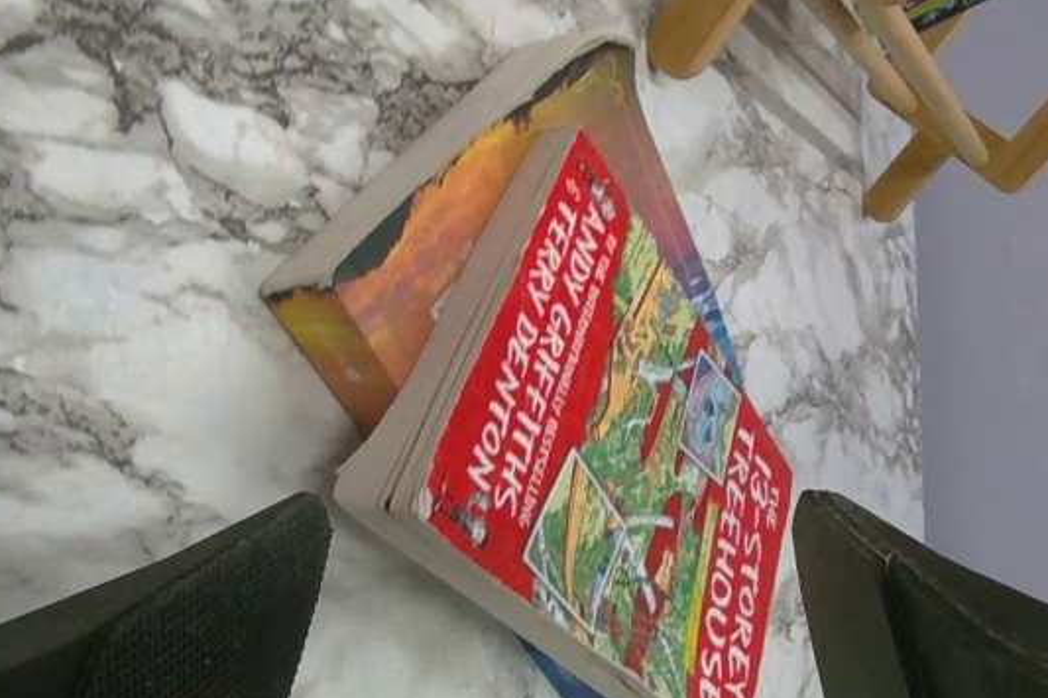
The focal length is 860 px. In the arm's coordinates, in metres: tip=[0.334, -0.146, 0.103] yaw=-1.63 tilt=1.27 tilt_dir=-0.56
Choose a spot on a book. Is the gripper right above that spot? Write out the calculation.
Book: pixel (565, 470)
Going straight down, the gripper lands at: (232, 509)
Gap right in the picture ≈ 0.073 m
Gap up in the picture ≈ 0.010 m
Picture right, in the arm's axes = (cos(yaw), sin(yaw)) = (cos(-1.63), sin(-1.63)) = (-0.059, -0.998)
Picture up, in the arm's axes = (-sin(yaw), cos(yaw)) = (0.998, -0.059)
Move = gap right · picture right + gap up · picture up = 0.073 · (-0.059, -0.998) + 0.010 · (0.998, -0.059) = (0.006, -0.073) m
Goal = tip + move = (0.334, -0.146) + (0.006, -0.073) = (0.340, -0.219) m
Length of the move = √(0.006² + (-0.073)²) = 0.073 m
Lined up (within 0.02 m)? 0.073 ≥ 0.02, so no
